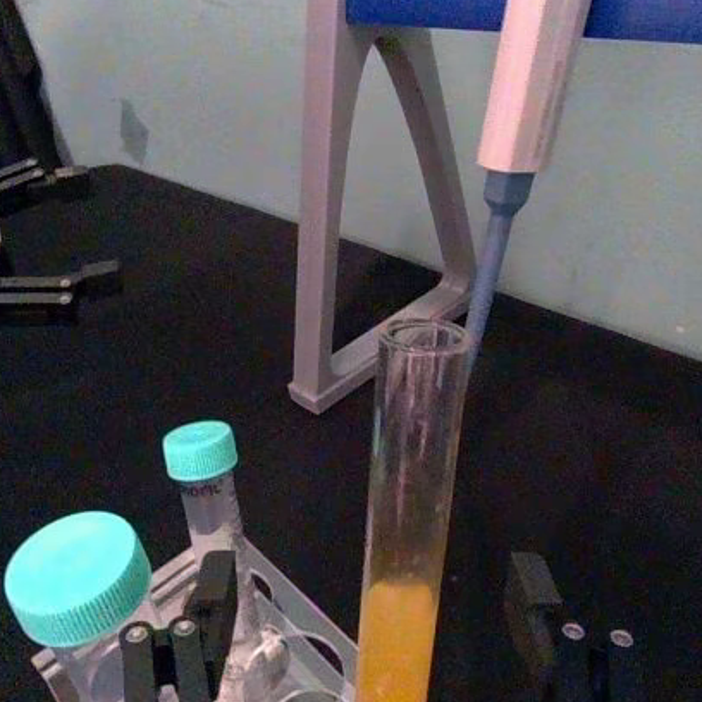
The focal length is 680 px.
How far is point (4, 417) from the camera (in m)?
0.43
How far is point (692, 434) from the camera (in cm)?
35.1
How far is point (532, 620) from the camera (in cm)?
14.2
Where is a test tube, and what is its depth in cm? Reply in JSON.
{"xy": [424, 353], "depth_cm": 12.8}
